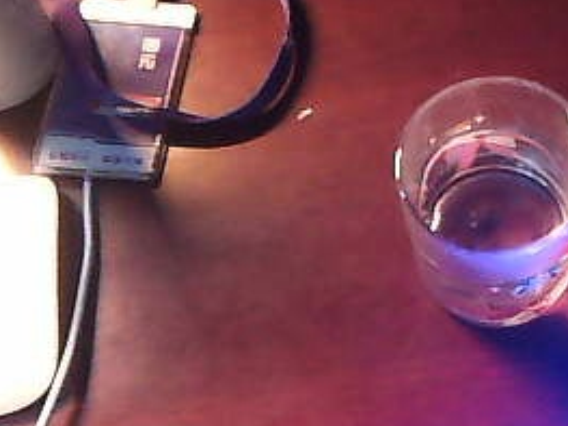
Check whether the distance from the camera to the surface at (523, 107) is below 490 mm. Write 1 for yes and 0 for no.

1

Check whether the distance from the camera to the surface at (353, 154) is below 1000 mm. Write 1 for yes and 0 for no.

1

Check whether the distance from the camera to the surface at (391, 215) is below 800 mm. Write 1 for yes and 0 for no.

1

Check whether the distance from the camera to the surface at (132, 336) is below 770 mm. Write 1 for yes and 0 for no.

1

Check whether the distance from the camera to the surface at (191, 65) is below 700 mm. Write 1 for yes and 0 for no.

1

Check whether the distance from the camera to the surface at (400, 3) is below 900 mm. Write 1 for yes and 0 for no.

1

